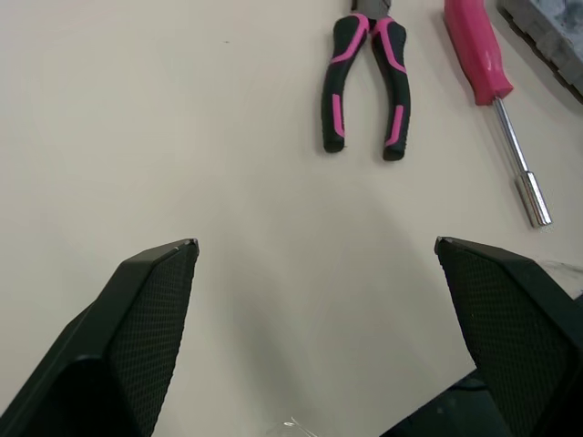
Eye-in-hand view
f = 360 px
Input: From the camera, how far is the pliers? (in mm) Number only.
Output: 213
